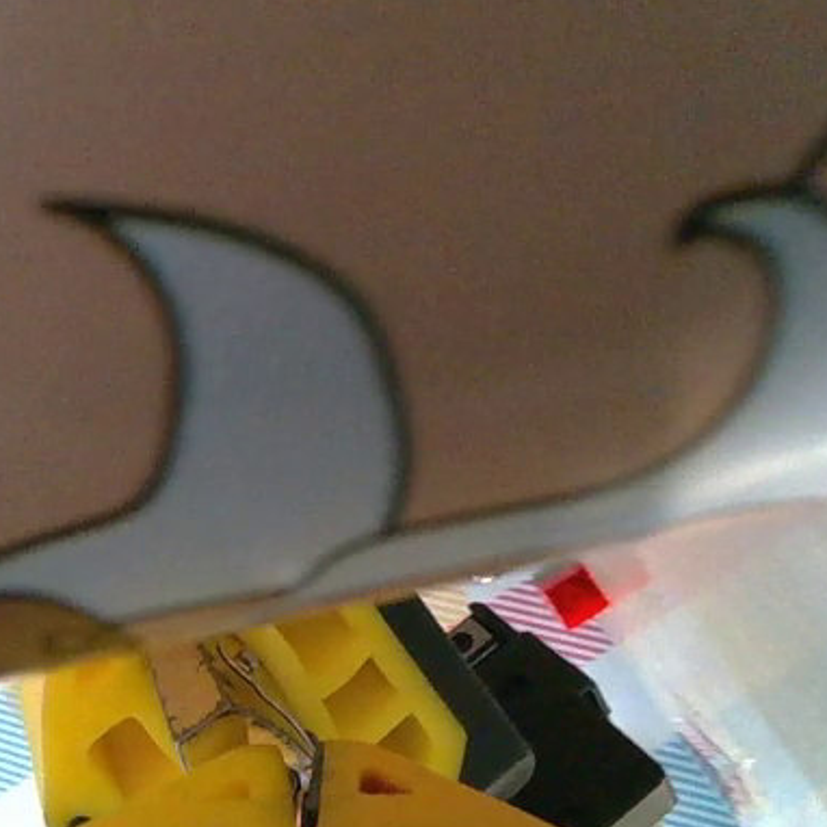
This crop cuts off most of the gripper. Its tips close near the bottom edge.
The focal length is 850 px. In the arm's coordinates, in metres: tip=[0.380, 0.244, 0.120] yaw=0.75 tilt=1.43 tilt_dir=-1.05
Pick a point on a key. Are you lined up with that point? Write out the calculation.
Key: at (260, 709)
Going straight down, the gripper lands: right of the image
Gap right in the image: about -0.004 m
Gap up in the image: about -0.017 m
Image right, in the arm's axes = (cos(yaw), sin(yaw)) = (cos(0.75), sin(0.75)) = (0.732, 0.682)
Image up, in the arm's axes = (-sin(yaw), cos(yaw)) = (-0.682, 0.732)
Move = gap right * image right + gap up * image up = -0.004 * (0.732, 0.682) + (-0.017) * (-0.682, 0.732) = (0.009, -0.015) m
New position = tip + move = (0.380, 0.244) + (0.009, -0.015) = (0.389, 0.229) m
Length of the move = sqrt(0.009^2 + (-0.015)^2) = 0.017 m
Lined up (within 0.02 m)? 0.017 < 0.02, so yes
